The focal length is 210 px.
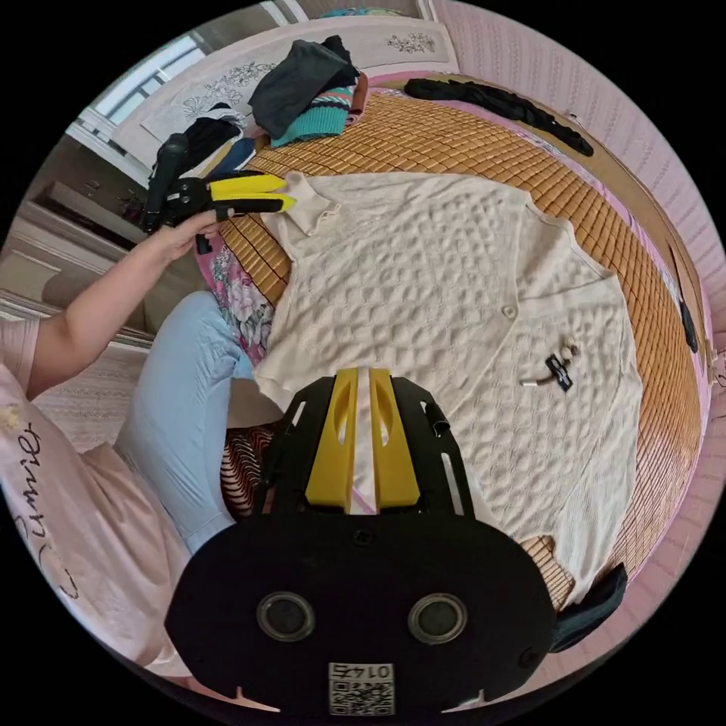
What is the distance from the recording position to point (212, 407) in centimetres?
32.4

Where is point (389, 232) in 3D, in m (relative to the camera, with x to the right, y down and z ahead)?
(0.038, -0.205, 0.271)

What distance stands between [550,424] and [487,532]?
10.39 inches

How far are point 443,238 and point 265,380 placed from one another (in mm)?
335

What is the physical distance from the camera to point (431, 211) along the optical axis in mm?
263

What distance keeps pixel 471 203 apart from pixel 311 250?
0.885ft

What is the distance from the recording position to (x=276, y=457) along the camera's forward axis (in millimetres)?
69

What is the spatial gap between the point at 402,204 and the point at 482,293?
19.3 cm

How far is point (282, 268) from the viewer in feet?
0.99

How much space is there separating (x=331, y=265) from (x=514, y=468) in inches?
14.50

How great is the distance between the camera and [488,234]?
0.24 m

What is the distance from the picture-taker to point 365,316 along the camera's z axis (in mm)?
265

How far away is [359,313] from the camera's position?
0.27 metres

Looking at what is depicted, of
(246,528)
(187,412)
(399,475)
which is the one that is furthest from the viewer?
(187,412)

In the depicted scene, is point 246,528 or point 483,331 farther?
point 483,331

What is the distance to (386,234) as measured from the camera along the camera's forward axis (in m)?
0.27

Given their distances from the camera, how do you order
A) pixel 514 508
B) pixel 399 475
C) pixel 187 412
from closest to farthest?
1. pixel 399 475
2. pixel 514 508
3. pixel 187 412

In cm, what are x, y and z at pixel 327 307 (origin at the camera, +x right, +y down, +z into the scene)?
(-4.9, -8.6, 27.4)

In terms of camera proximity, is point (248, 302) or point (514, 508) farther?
point (248, 302)

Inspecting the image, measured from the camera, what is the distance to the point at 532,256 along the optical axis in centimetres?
23.0

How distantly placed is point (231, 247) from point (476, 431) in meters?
0.54

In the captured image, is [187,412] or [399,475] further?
[187,412]

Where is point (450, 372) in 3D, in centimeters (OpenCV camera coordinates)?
(10.3, 0.1, 23.9)
